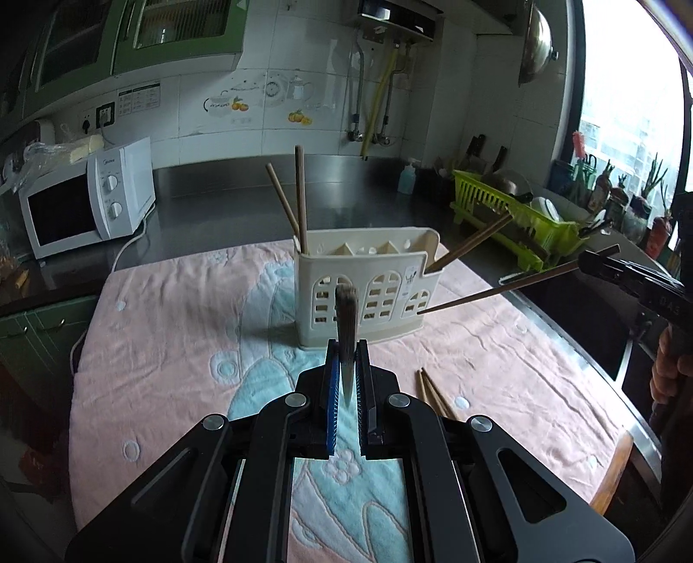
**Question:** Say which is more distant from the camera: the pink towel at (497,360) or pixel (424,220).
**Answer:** Pixel (424,220)

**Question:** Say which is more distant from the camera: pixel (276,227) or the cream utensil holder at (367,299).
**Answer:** Pixel (276,227)

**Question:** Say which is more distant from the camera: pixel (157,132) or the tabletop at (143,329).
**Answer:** Pixel (157,132)

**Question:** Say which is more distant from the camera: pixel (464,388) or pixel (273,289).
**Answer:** Pixel (273,289)

